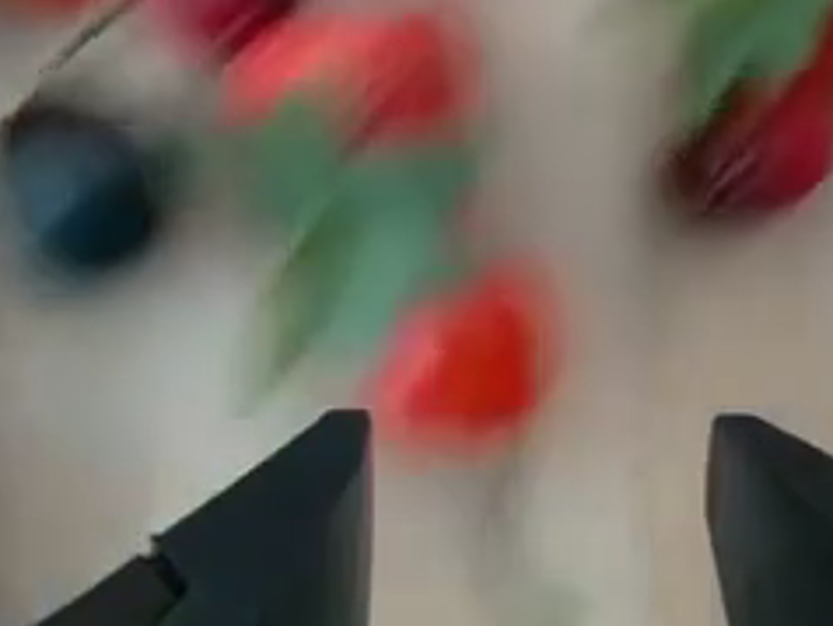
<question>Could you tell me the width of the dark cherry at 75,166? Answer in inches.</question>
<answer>0.7</answer>
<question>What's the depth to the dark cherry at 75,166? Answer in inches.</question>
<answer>5.3</answer>
